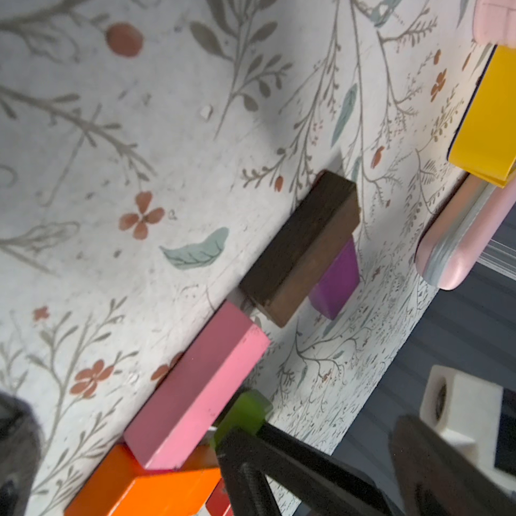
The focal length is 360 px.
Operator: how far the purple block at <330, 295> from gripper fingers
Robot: The straight-line distance between the gripper tips and the purple block at <330, 295> is 4.2 inches.
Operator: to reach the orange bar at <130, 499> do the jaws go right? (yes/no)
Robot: No.
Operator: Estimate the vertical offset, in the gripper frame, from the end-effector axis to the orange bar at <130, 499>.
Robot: For the arm to point straight at the orange bar at <130, 499>, its up/down shift in the tool frame is 1.9 inches down.
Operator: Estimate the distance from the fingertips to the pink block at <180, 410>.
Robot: Measured at the fingertips, my distance to the pink block at <180, 410> is 1.4 inches.
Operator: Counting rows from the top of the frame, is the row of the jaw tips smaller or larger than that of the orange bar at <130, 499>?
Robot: The row number is smaller for the jaw tips.
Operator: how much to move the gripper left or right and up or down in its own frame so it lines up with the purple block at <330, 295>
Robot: The sideways and vertical offset from the gripper's axis to the purple block at <330, 295> is 2.3 inches right and 0.9 inches down.
